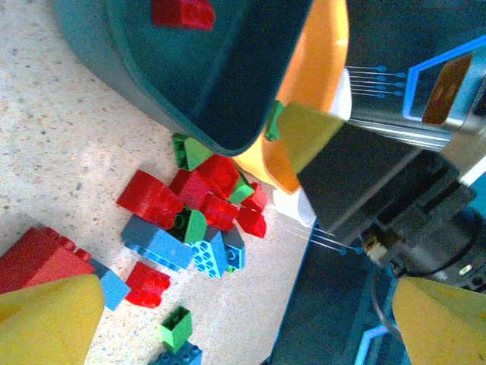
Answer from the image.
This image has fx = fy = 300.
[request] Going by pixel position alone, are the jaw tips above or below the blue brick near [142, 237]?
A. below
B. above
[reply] A
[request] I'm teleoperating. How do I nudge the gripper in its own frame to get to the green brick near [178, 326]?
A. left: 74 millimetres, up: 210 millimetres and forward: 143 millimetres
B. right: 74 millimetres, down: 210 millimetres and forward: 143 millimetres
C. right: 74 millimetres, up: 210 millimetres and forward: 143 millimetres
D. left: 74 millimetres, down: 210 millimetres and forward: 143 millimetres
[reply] D
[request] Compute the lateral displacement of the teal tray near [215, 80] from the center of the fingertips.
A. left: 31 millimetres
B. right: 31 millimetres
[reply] A
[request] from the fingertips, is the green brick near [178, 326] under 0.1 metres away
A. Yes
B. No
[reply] B
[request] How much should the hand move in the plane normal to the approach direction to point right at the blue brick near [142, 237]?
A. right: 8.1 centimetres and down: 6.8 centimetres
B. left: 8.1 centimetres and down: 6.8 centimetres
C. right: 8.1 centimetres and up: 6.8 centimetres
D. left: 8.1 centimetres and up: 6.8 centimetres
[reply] B
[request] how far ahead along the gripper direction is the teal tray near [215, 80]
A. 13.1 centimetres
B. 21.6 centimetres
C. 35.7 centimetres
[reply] B
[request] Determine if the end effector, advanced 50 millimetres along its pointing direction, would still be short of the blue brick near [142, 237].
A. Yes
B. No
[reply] A
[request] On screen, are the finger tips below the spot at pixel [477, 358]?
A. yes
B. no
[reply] B
